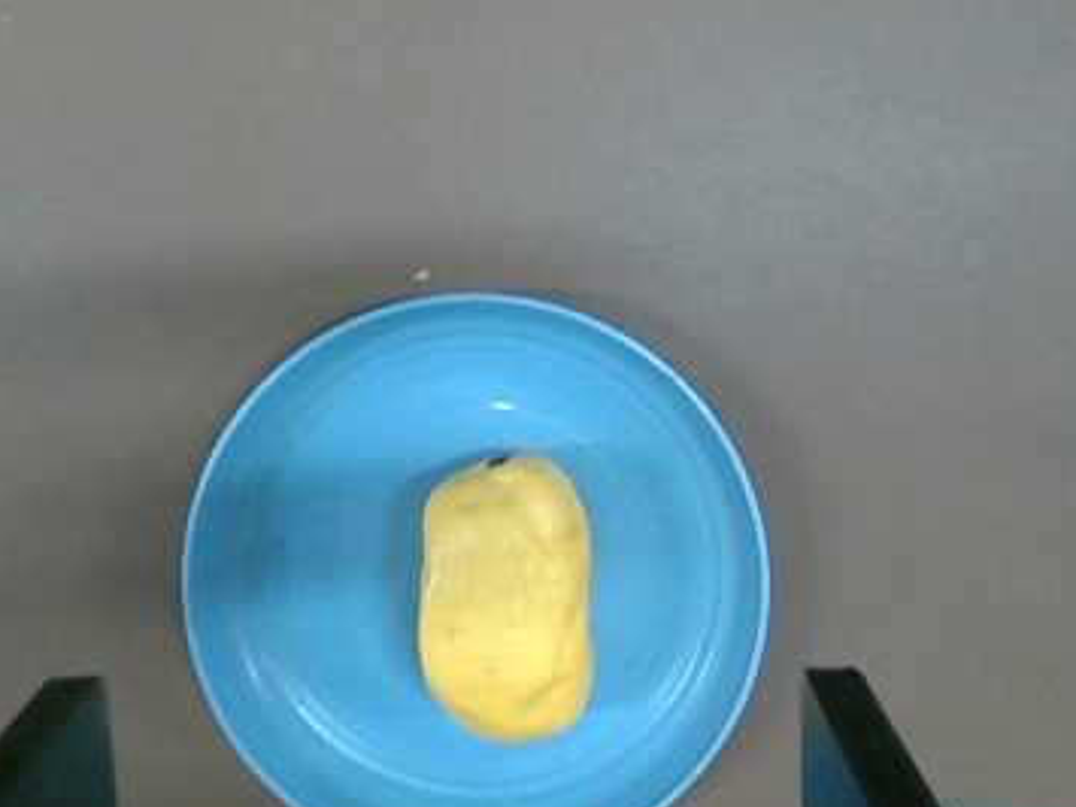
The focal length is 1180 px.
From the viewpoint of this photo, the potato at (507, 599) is 36.5 cm away.
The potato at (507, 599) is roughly 5.4 cm across.
